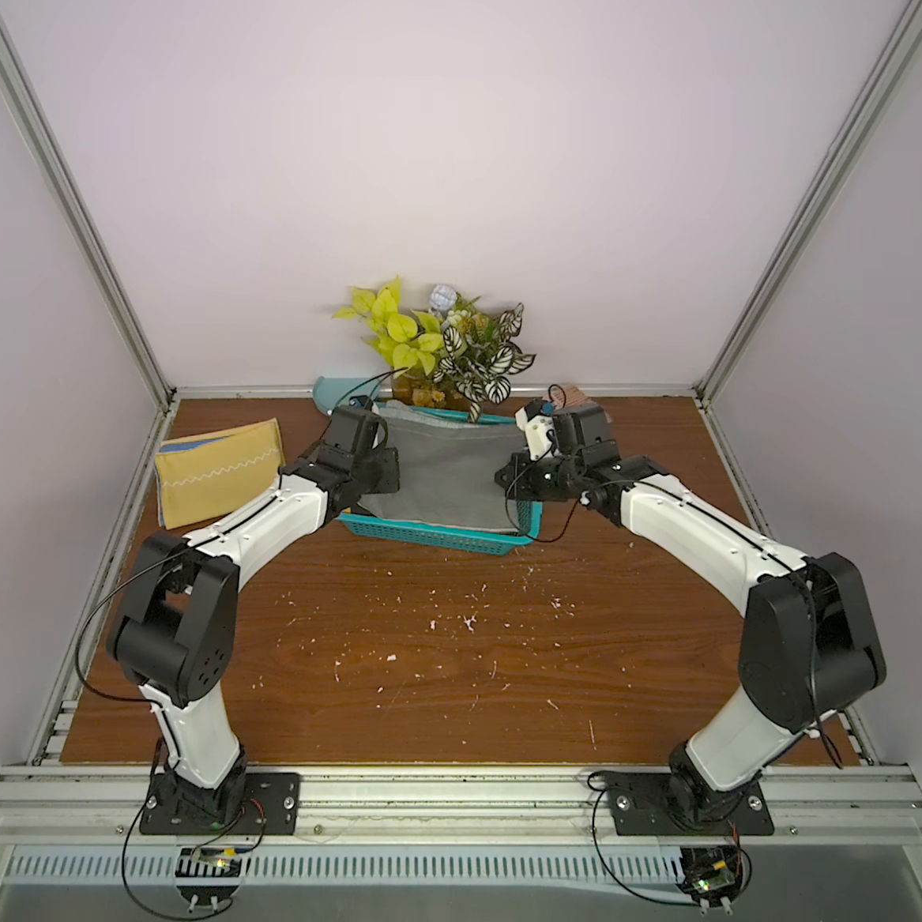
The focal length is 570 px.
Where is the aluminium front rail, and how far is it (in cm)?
(557, 802), 76.4 cm
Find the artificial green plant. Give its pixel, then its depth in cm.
(453, 353), 94.2 cm
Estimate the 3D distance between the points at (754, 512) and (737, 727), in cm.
64.7
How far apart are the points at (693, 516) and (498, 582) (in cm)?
44.5
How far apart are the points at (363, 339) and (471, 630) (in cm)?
53.7
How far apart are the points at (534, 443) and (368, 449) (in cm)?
24.1
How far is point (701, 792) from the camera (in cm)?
64.6
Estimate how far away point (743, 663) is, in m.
0.50
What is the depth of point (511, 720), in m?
0.82
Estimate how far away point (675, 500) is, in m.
0.59
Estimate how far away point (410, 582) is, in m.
0.95
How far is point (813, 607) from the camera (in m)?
0.51
